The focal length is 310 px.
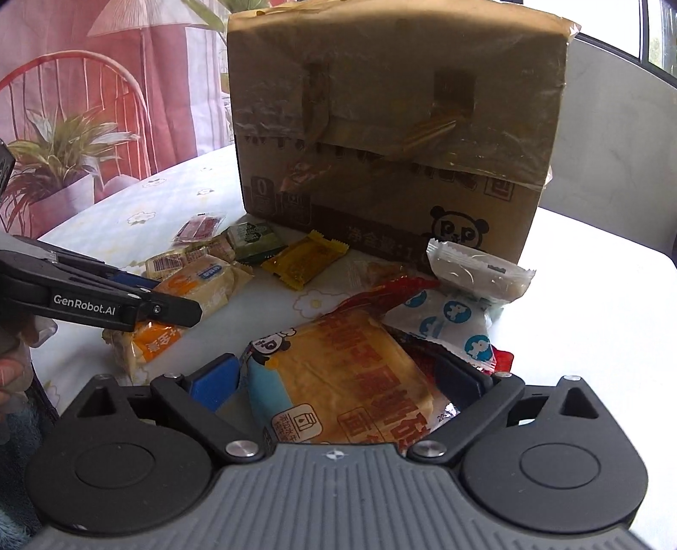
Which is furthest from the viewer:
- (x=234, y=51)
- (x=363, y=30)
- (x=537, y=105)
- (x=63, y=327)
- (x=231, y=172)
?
(x=231, y=172)

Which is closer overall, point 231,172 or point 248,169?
point 248,169

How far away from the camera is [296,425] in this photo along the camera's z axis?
0.115 metres

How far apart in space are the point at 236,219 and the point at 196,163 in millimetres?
298

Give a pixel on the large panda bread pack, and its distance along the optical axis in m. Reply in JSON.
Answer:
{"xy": [337, 377], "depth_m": 0.137}

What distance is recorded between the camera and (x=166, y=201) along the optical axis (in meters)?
0.408

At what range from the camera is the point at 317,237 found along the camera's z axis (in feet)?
0.993

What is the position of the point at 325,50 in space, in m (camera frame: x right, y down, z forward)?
(-0.010, -0.170, 0.198)

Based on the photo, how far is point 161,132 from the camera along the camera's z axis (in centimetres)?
53.6

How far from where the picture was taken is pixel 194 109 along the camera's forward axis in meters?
0.580

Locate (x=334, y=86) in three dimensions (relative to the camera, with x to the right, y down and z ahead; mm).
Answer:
(-3, -144, 214)

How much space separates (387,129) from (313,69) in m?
0.080

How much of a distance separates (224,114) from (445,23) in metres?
0.656

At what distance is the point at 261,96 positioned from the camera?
256 millimetres

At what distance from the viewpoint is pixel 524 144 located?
6.57 inches

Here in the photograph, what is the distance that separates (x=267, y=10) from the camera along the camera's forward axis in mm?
201

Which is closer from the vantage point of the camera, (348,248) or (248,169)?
(348,248)

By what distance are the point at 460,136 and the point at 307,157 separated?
0.133 m
